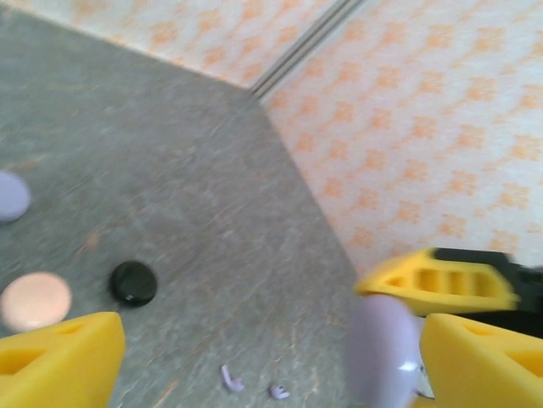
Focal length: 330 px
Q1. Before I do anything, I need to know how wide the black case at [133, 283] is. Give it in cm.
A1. Approx. 4.5cm.

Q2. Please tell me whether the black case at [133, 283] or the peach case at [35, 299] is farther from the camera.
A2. The black case.

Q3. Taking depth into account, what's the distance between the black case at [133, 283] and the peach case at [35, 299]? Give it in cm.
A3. Approx. 8.7cm.

